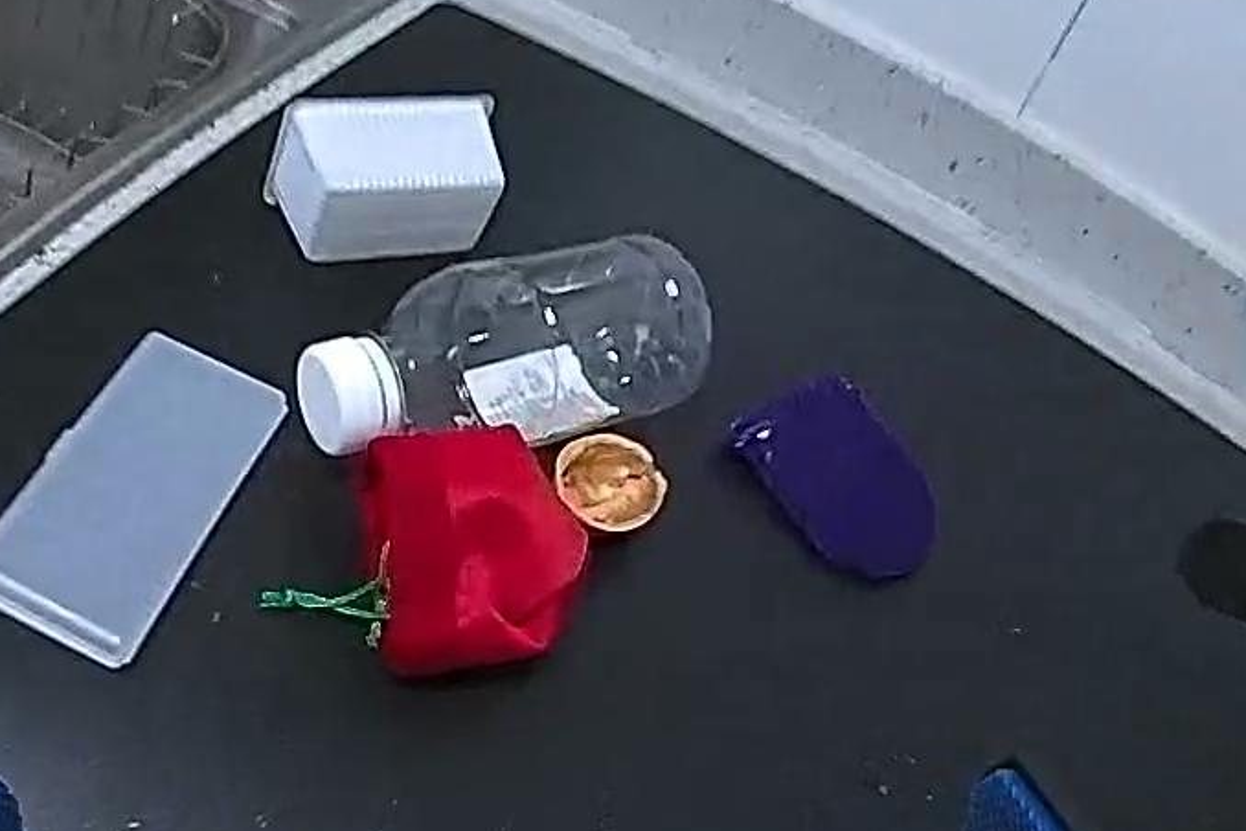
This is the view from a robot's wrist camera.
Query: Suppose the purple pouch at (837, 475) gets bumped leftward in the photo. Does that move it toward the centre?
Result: yes
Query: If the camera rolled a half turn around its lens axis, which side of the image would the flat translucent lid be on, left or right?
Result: right
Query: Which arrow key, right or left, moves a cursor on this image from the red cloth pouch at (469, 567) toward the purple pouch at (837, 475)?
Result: right
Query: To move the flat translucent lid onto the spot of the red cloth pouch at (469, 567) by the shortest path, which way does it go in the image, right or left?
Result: right
